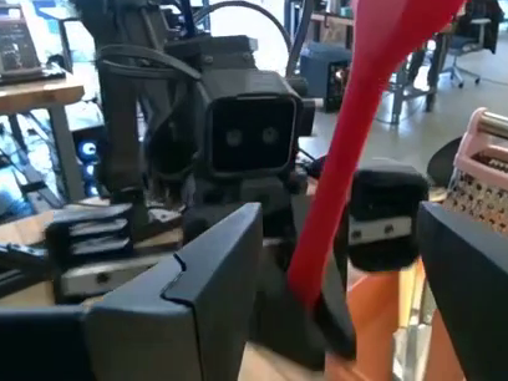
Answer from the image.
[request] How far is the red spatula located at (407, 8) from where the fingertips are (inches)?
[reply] 2.2 in.
